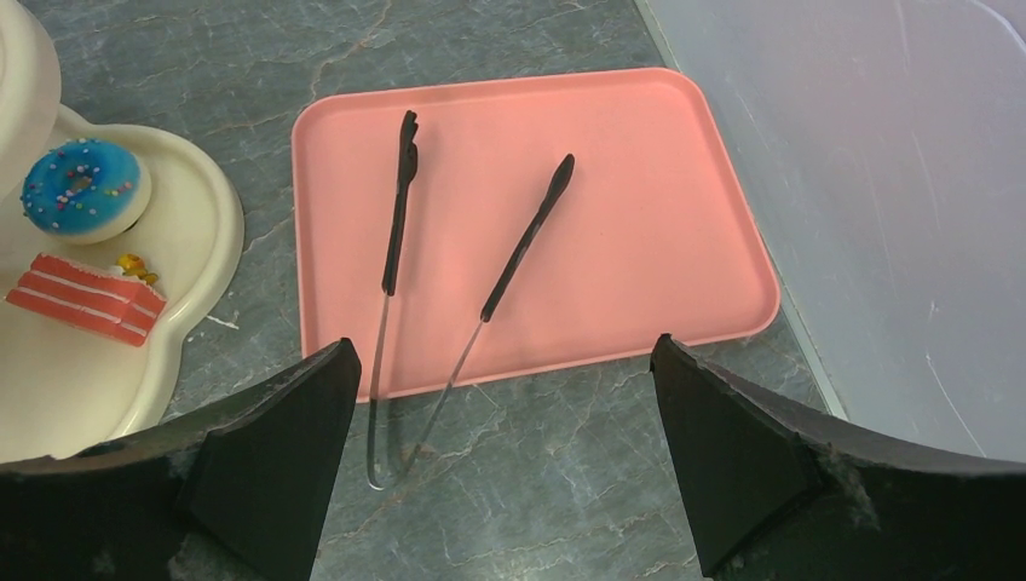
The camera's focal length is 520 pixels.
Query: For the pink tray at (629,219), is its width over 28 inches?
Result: No
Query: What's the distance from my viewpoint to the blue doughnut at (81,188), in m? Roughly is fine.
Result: I'd estimate 0.31 metres.
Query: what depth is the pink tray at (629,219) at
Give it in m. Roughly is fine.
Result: It's 0.37 metres away.
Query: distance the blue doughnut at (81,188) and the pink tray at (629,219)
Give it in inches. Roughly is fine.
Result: Best guess: 14 inches.
